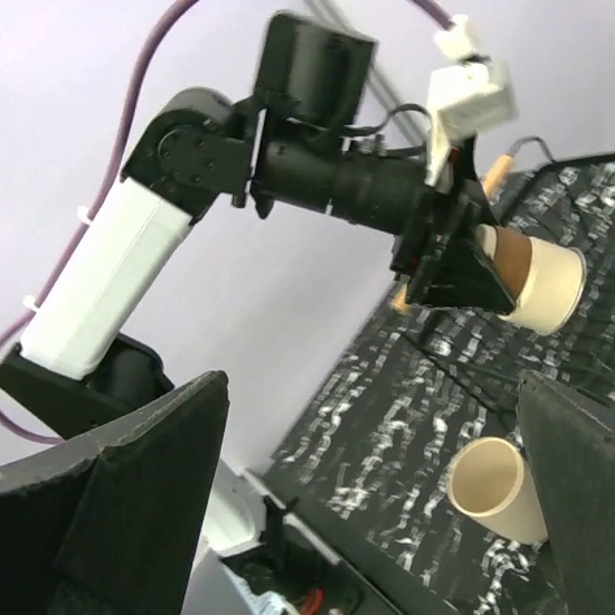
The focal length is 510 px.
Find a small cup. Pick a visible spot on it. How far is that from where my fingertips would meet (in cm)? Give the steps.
Where the fingertips would meet: at (368, 384), depth ≈ 14.9 cm
Small cup: at (492, 488), depth ≈ 51.7 cm
Ahead = object depth - fingertip depth = 51.7 - 14.9 = 36.8 cm
Right of the fingertips ≈ 12.2 cm
Down from the fingertips ≈ 15.4 cm
Straight-line distance = √(ahead² + right² + down²) = √(36.8² + 12.2² + 15.4²) = 41.7 cm
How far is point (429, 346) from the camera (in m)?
0.827
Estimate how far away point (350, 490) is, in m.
0.731
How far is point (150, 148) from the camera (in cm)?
33.4
